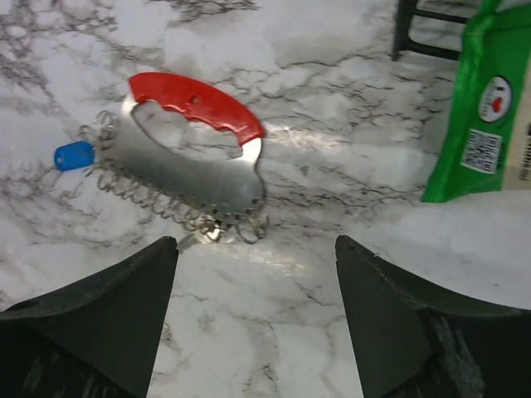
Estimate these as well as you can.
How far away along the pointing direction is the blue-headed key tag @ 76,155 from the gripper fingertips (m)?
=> 0.131 m more.
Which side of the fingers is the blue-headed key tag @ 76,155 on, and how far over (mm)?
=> From here, 159 mm to the left.
